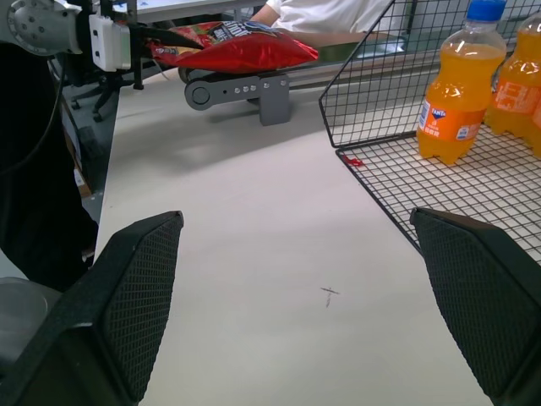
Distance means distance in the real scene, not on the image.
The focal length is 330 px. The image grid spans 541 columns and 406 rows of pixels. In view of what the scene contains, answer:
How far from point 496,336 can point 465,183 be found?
34.1 cm

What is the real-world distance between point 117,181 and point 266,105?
219mm

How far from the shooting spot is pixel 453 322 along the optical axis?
0.262ft

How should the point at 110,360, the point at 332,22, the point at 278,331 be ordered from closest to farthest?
the point at 110,360, the point at 278,331, the point at 332,22

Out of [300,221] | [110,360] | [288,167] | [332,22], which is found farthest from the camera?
[332,22]

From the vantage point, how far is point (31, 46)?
1.173 ft

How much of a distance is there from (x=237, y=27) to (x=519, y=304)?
0.459m

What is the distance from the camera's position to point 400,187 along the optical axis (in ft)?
1.171

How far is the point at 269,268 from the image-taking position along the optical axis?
280 millimetres

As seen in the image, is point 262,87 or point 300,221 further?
point 262,87

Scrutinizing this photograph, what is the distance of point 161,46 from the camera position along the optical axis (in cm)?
37.4

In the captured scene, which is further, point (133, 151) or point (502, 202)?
point (133, 151)

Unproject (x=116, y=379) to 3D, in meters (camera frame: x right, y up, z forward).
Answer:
(-0.029, -0.033, 0.061)

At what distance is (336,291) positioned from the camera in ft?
0.851

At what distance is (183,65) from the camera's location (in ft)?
1.217

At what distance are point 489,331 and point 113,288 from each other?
7.6cm

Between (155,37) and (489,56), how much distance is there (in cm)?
34.7

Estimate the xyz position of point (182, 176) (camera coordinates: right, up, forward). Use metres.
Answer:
(-0.101, 0.031, 0.390)

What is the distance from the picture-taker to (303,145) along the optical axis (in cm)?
43.5

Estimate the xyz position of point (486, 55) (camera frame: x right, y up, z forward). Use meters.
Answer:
(0.208, 0.140, 0.312)

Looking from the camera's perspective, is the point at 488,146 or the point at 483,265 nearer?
the point at 483,265

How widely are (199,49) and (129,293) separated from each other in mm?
391

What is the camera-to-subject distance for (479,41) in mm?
311
